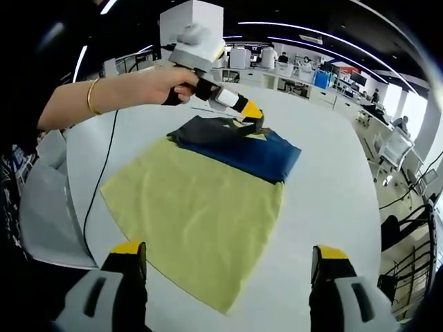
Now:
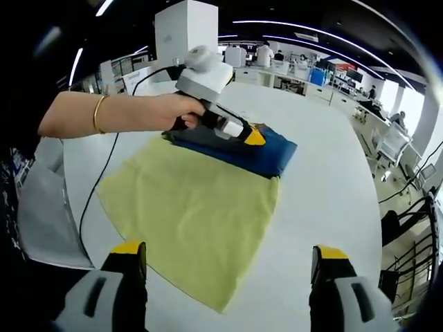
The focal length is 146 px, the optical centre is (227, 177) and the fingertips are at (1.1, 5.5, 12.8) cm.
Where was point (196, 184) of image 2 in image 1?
[201, 186]
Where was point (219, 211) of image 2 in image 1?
[223, 214]
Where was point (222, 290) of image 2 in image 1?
[226, 292]
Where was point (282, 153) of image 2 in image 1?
[286, 159]
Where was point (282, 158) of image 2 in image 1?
[287, 163]
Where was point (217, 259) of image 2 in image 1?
[221, 261]
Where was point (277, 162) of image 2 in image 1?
[282, 168]
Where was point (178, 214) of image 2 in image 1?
[183, 216]
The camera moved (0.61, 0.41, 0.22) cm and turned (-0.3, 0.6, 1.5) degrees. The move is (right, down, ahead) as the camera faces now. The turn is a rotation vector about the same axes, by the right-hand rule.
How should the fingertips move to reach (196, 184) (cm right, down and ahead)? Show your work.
Match in image 1: (201, 186)
Lens distortion: small
Without the rotation = (201, 186) rotated by (0.3, -0.6, -1.5) degrees = (200, 186)
Disparity in x = 200 - 196 = 4 px, too small to triangulate
Depth ≈ 25.9 cm
Right of the camera = (x - centre x) · depth / focal length = (196 - 227) · 25.9 / 146 = -5.5 cm
Down from the camera = (y - centre y) · depth / focal length = (184 - 177) · 25.9 / 146 = 1.2 cm
From the fingertips = (right, down, depth) - fingertips = (-5.5, 1.2, 25.9) - (1.1, 5.5, 12.8) = (-6.6, -4.3, 13.1) cm
Would the fingertips close on that exact spot? no
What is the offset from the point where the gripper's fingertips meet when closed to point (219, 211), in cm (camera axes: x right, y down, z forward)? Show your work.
Match in image 1: (223, 214)
Lens distortion: small
Without the rotation = (223, 214) rotated by (0.3, -0.6, -1.5) degrees = (222, 213)
Disparity in x = 222 - 219 = 3 px, too small to triangulate
Depth ≈ 22.3 cm
Right of the camera = (x - centre x) · depth / focal length = (219 - 227) · 22.3 / 146 = -1.2 cm
Down from the camera = (y - centre y) · depth / focal length = (211 - 177) · 22.3 / 146 = 5.2 cm
From the fingertips = (right, down, depth) - fingertips = (-1.2, 5.2, 22.3) - (1.1, 5.5, 12.8) = (-2.3, -0.3, 9.5) cm
Would the fingertips close on that exact spot? no
